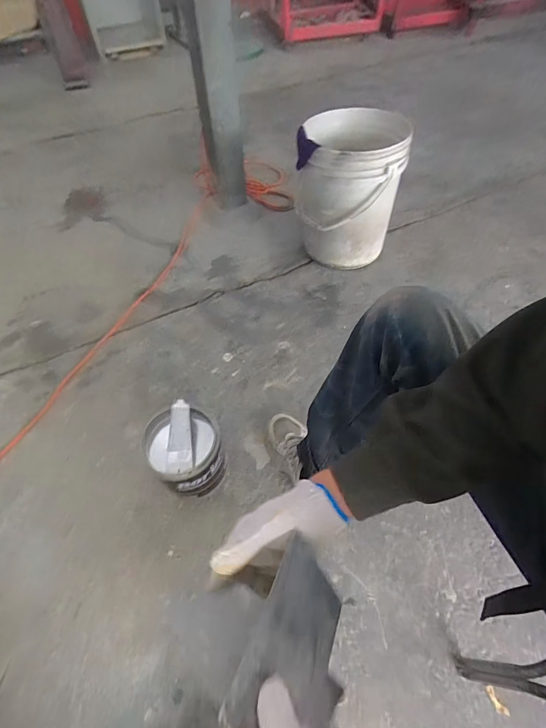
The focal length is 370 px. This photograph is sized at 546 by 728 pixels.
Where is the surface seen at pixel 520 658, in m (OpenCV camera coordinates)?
(0.429, 0.510, 0.646)

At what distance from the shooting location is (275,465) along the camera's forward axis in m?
0.855

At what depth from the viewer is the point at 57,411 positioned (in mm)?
925

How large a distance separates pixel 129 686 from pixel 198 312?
2.774 feet

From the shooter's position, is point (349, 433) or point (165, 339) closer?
point (349, 433)

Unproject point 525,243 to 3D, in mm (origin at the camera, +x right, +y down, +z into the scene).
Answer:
(865, -414, 1275)

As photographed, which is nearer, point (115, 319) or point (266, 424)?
point (266, 424)

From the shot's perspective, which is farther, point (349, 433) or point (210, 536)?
point (210, 536)

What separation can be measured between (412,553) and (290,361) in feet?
1.724

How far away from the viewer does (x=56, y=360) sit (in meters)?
1.014

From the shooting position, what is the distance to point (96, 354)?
101.1cm

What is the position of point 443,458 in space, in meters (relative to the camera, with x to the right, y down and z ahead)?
(0.172, 0.096, 0.376)

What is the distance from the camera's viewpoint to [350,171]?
97.6 cm

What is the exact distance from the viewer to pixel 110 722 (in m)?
0.625

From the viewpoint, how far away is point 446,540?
0.746 metres

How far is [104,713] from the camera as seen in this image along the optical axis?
2.069 feet

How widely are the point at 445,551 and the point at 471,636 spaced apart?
0.138 metres

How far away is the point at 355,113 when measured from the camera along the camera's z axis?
108.5cm

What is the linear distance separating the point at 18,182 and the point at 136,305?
0.996 metres

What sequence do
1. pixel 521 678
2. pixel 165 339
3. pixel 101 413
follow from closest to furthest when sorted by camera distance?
pixel 521 678
pixel 101 413
pixel 165 339

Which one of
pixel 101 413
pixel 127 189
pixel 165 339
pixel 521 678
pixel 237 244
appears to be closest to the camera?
pixel 521 678

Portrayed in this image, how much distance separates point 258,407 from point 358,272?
601 millimetres

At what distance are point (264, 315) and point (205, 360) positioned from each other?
0.750 feet
